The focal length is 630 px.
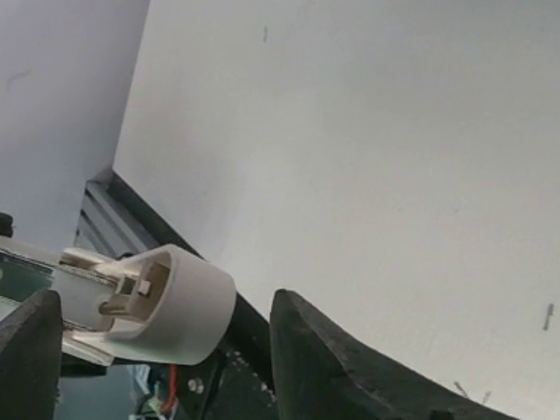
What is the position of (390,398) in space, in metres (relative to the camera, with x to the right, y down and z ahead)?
(0.014, 0.025, 0.086)

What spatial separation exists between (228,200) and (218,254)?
4.8 centimetres

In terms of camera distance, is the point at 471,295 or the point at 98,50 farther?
the point at 98,50

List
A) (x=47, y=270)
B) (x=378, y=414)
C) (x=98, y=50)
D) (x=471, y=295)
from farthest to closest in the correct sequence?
(x=98, y=50) > (x=471, y=295) > (x=47, y=270) > (x=378, y=414)

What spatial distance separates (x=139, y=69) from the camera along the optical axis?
716 mm

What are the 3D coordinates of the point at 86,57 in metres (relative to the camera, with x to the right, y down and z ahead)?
(-0.238, -0.188, 0.748)

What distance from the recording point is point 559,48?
1.030 ft

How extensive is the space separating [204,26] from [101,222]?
29.0 cm

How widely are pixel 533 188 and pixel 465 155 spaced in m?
0.043

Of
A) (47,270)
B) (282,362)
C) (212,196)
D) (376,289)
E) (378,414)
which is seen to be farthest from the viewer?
(212,196)

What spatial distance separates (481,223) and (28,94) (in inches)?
22.87

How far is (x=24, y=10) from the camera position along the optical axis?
690 mm

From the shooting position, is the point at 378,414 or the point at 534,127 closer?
the point at 378,414

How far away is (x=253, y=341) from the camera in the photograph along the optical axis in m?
0.486

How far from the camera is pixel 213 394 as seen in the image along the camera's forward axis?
20.22 inches

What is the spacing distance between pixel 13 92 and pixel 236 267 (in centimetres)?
39.6

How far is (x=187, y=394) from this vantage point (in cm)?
54.0

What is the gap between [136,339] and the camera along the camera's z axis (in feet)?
0.655

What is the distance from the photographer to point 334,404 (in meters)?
0.089

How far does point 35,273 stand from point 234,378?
0.329 m

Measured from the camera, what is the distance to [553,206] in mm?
308

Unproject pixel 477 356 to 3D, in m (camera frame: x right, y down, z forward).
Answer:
(0.096, 0.073, 0.330)

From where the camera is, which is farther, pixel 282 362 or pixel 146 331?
pixel 146 331
